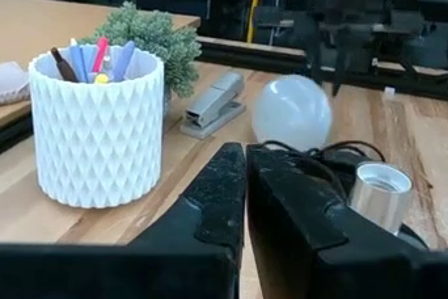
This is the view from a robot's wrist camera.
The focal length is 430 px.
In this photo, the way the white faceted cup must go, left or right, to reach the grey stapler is right.
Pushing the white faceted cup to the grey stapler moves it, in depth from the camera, farther
